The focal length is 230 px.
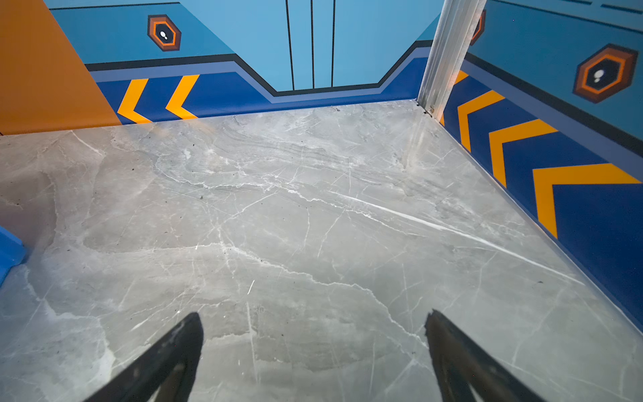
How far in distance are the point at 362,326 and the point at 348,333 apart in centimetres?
1.2

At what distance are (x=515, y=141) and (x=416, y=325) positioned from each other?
0.287 metres

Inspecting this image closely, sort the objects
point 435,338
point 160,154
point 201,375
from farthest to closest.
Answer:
1. point 160,154
2. point 201,375
3. point 435,338

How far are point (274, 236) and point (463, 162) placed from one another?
0.256 meters

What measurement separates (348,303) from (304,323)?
0.121ft

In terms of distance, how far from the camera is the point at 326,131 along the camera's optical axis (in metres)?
0.351

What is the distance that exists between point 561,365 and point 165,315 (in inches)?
11.24

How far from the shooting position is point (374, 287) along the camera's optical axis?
0.190 m

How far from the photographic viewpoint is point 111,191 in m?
0.272

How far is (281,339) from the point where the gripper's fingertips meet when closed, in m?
0.090

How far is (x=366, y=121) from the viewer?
369mm

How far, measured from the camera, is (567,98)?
243 millimetres

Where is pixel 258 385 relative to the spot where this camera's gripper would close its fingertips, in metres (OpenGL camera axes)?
(-0.036, -0.067, -0.054)

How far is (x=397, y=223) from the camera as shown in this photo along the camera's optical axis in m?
0.232

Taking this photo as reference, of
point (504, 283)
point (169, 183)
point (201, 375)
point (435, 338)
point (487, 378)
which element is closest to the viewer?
point (487, 378)

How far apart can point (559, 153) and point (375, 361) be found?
29.9 cm

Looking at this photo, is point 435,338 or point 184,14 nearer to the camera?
point 435,338

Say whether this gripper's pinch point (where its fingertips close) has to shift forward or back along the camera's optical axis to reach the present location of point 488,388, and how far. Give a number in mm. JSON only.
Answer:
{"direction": "back", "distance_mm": 33}

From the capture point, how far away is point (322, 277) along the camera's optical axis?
0.644ft

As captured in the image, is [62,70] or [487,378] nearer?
[487,378]

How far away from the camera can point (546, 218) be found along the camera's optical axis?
0.279m

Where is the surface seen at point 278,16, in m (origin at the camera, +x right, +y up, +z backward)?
(-0.055, 0.255, -0.346)

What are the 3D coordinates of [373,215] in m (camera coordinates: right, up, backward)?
(0.062, -0.021, -0.240)

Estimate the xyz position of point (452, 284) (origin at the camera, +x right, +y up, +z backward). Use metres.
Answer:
(0.116, -0.071, -0.190)

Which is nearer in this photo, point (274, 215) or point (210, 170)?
point (274, 215)

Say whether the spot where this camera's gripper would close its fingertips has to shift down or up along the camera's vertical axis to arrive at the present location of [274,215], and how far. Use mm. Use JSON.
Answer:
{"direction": "up", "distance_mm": 30}

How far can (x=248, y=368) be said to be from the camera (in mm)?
155
